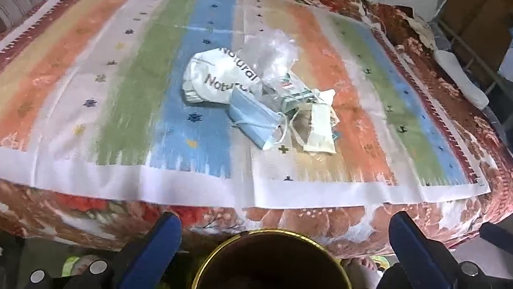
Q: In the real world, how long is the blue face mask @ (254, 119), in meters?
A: About 0.104 meters.
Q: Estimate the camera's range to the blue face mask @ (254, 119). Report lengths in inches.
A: About 14.7 inches.
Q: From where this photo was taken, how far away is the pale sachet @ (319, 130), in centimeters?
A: About 39.7 centimeters.
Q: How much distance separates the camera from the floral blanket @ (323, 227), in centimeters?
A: About 39.1 centimeters.
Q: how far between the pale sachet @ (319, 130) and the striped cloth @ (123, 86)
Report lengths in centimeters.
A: About 34.2 centimeters.
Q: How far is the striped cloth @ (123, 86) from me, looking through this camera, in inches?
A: About 14.5 inches.
